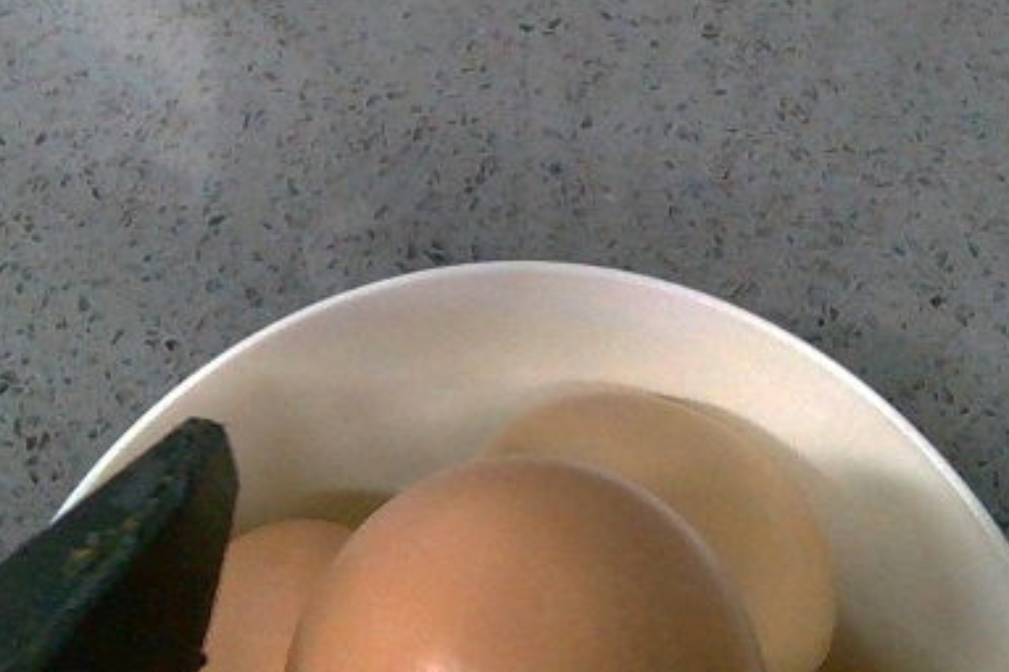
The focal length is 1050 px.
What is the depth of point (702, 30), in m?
0.24
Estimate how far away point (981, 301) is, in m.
0.20
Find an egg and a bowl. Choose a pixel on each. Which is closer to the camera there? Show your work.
Egg: pixel (528, 654), depth ≈ 7.4 cm
Bowl: pixel (375, 388), depth ≈ 13.9 cm
Compare the depths: 7.4 < 13.9
Closer: egg
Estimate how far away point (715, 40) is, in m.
0.24
